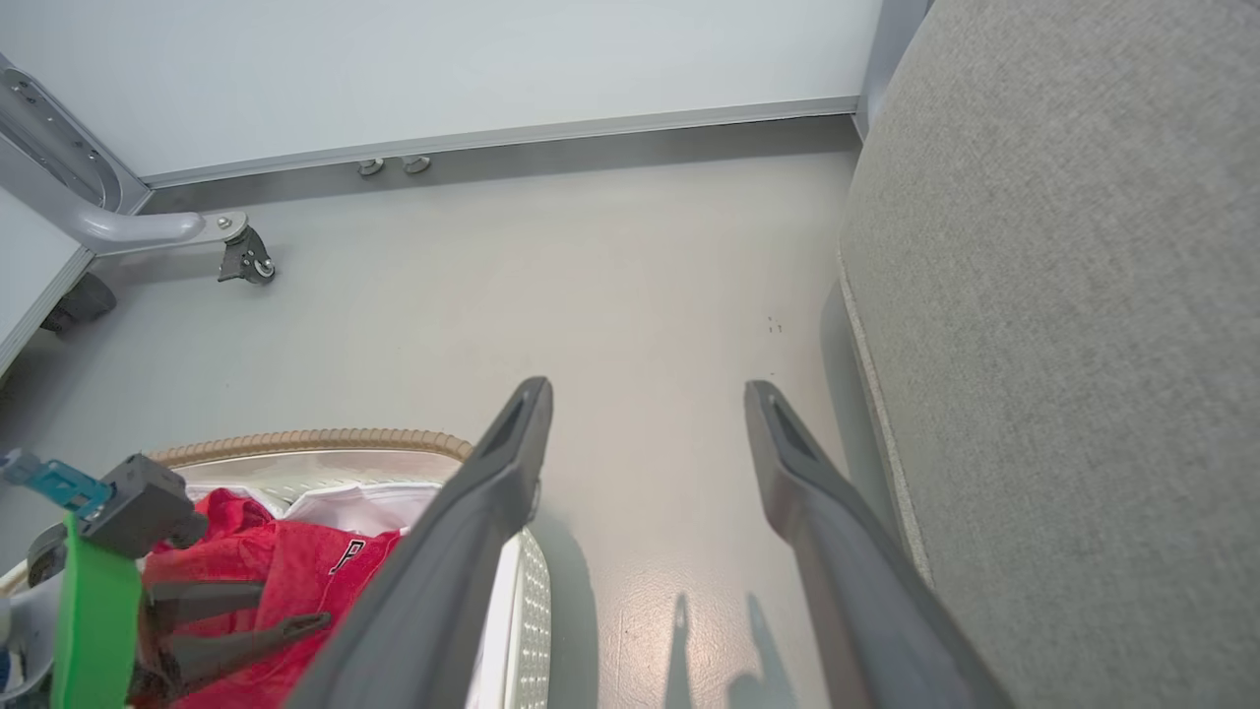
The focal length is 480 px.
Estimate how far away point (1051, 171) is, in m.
0.155
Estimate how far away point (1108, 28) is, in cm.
14.5
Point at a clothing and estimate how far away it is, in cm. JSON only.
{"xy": [285, 562], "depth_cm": 28.9}
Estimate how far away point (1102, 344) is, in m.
0.133
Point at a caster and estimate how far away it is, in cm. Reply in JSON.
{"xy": [237, 252], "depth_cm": 55.2}
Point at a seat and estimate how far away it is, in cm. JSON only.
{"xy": [1062, 296], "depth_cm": 14.7}
